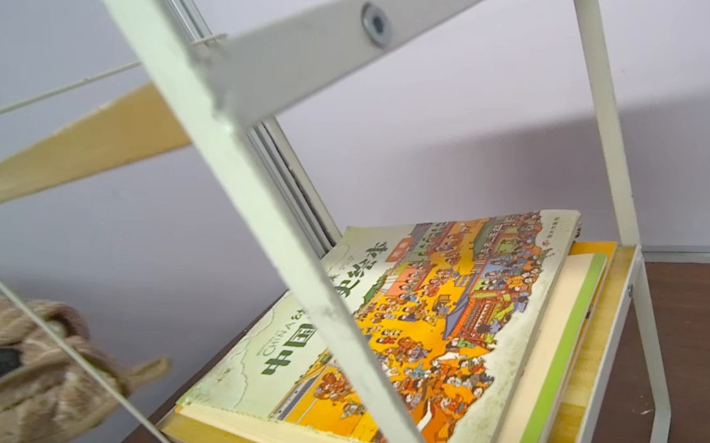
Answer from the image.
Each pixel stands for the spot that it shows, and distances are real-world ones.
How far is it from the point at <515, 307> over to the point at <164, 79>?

216 mm.

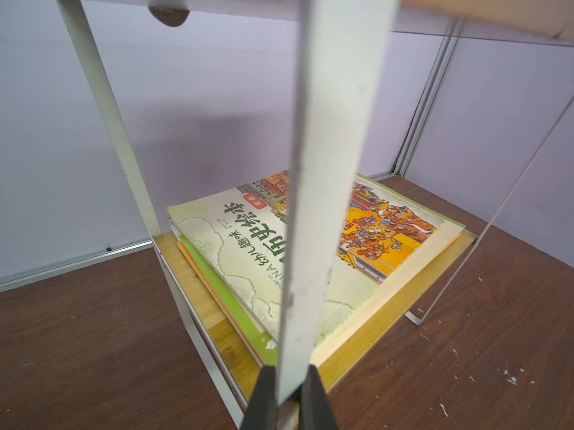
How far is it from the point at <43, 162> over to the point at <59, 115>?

68 mm.

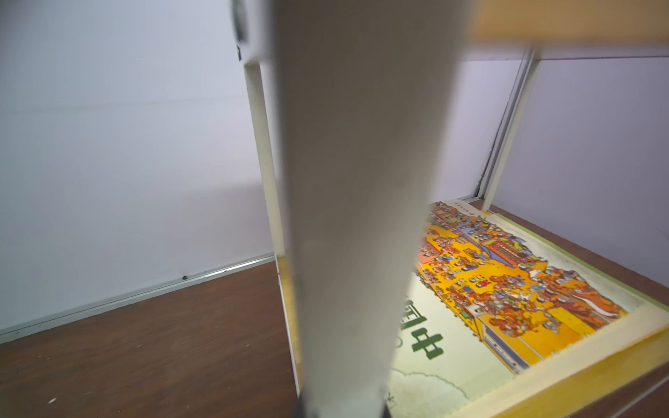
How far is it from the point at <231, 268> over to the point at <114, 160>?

248 mm.

